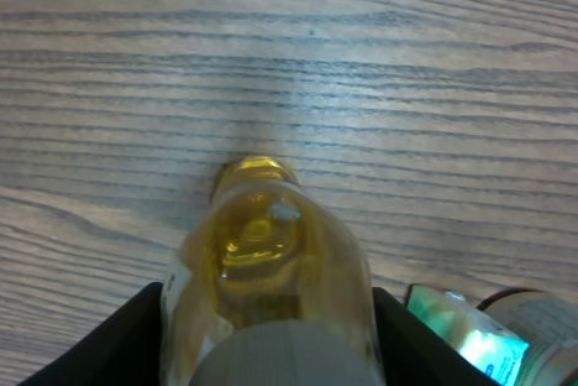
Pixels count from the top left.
The green packet near (x=483, y=342) is located 11 cm from the end effector's fingertips.
